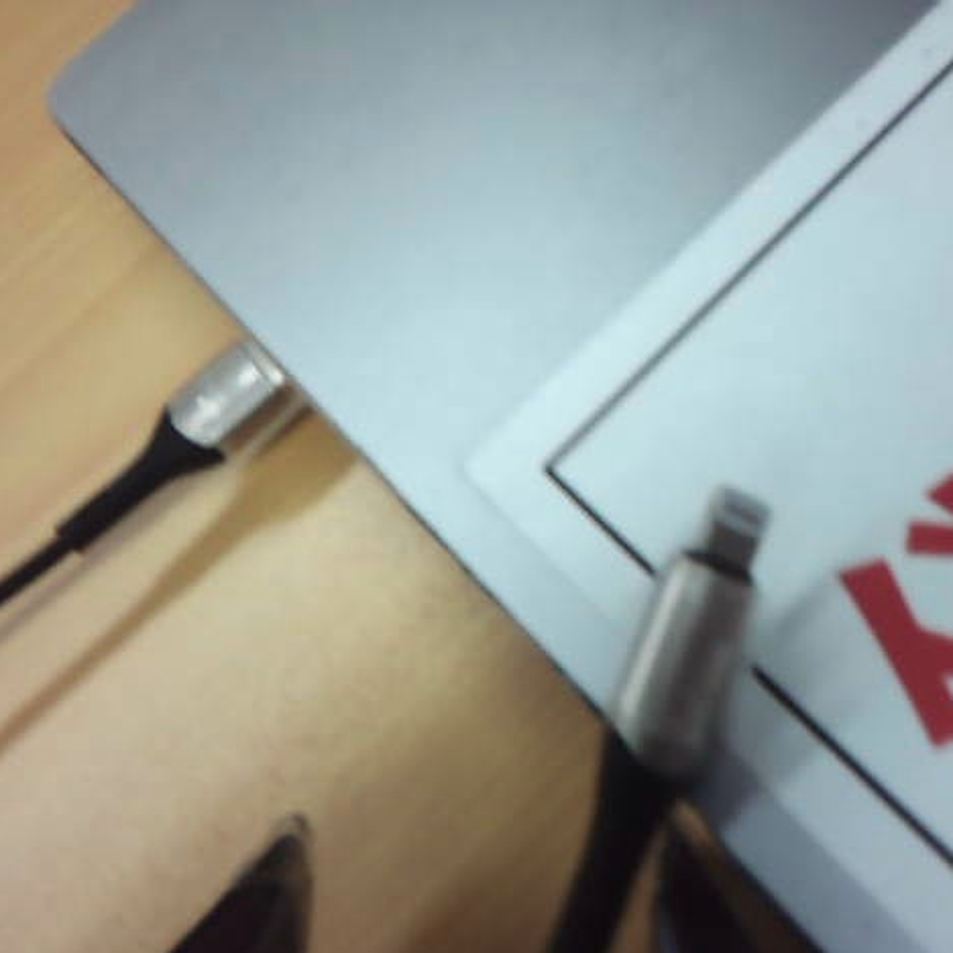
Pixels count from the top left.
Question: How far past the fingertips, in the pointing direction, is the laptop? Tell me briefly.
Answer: Looks like 5.4 centimeters.

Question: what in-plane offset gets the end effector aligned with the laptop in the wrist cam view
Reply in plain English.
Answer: 1.3 centimeters to the right and 4.8 centimeters up in the gripper's frame.

